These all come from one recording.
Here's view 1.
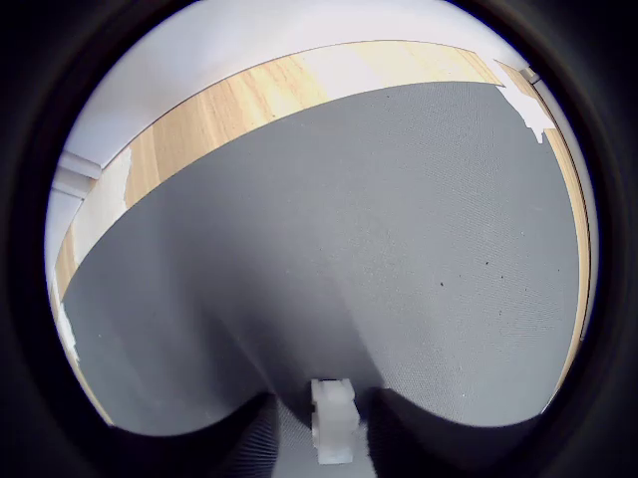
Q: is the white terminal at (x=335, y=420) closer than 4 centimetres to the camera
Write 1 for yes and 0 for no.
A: 0
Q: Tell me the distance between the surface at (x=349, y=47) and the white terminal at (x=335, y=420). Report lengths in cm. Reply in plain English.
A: The straight-line distance between the surface at (x=349, y=47) and the white terminal at (x=335, y=420) is 13.1 centimetres.
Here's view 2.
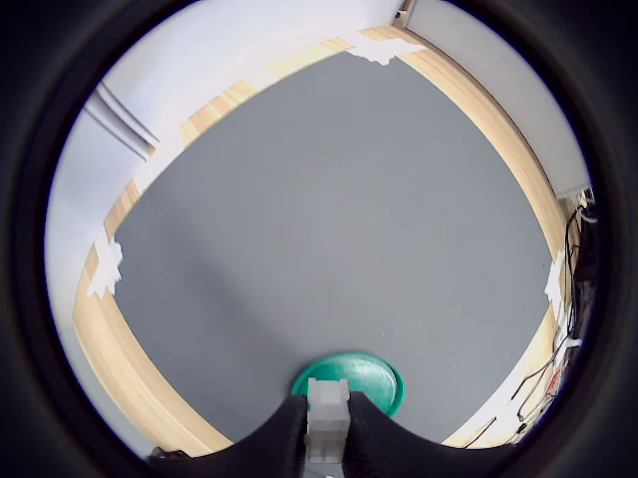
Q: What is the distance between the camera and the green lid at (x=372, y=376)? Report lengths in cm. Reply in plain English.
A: Measured from the camera, the green lid at (x=372, y=376) is 18.5 centimetres away.
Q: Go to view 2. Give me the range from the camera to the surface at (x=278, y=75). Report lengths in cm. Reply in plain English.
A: Measured from the camera, the surface at (x=278, y=75) is 21.3 centimetres away.
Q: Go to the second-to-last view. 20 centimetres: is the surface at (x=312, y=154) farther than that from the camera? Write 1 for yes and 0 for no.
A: 0
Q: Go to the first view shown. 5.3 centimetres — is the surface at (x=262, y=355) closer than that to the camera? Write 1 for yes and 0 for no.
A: 0
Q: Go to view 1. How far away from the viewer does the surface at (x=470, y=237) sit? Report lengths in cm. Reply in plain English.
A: The distance from the camera to the surface at (x=470, y=237) comes out to 8.4 centimetres.
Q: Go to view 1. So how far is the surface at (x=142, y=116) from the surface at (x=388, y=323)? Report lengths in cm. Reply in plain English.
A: Going straight from the surface at (x=142, y=116) to the surface at (x=388, y=323) covers 11.5 centimetres.
